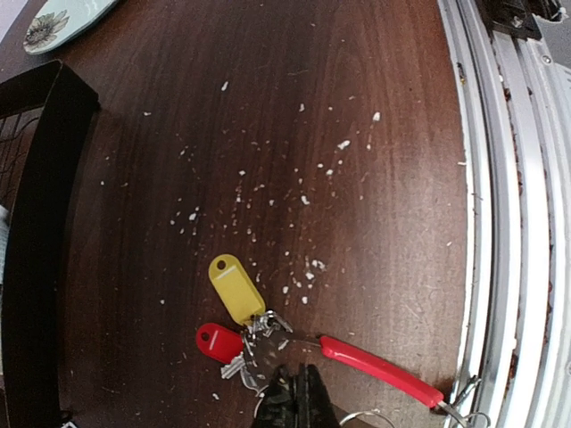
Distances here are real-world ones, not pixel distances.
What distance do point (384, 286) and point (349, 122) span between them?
11.1 cm

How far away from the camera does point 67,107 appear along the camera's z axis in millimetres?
166

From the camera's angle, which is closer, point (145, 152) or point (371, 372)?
point (371, 372)

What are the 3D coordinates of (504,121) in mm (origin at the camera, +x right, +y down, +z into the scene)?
(166, -80, 188)

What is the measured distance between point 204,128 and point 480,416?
0.287 metres

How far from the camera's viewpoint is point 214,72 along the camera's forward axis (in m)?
0.215

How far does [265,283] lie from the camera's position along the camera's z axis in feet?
0.594

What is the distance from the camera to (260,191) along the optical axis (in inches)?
7.57

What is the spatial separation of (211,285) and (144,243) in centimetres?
5.9

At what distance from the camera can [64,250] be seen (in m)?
0.198

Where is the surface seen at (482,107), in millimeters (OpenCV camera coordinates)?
(147, -91, 192)

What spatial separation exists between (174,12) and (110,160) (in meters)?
0.170

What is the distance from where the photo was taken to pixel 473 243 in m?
0.174

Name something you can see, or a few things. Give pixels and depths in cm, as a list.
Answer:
- yellow-tagged key [237, 286]: 17.6 cm
- aluminium rail [513, 222]: 17.4 cm
- red-tagged key [219, 341]: 16.9 cm

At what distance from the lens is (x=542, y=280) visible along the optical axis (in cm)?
16.3

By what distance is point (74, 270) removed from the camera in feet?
0.637

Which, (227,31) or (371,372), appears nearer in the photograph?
(371,372)

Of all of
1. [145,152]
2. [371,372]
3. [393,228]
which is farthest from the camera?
[145,152]
